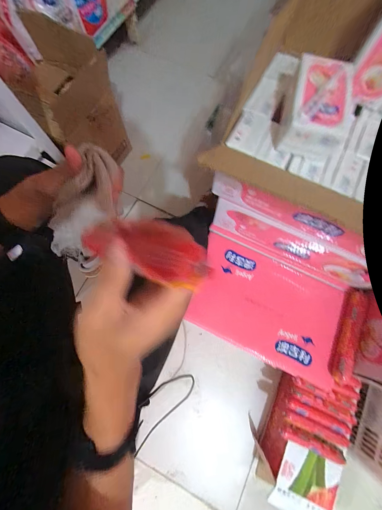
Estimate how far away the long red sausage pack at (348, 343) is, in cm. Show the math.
Edges: (353, 289), (343, 384)
Physical size ~ 19.0 cm
Size in the image = sqrt((353 - 343)**2 + (384 - 289)**2) = 96 px
Focal length ~ 210 px
Distance from the camera = focal length * physical size / size in the image = 210 * 19.0 / 96 = 41.6 cm
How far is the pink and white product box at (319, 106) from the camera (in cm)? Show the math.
Edges: (330, 58), (310, 156)
Physical size ~ 12.2 cm
Size in the image = sqrt((330 - 310)**2 + (156 - 58)**2) = 100 px
Distance from the camera = focal length * physical size / size in the image = 210 * 12.2 / 100 = 25.6 cm
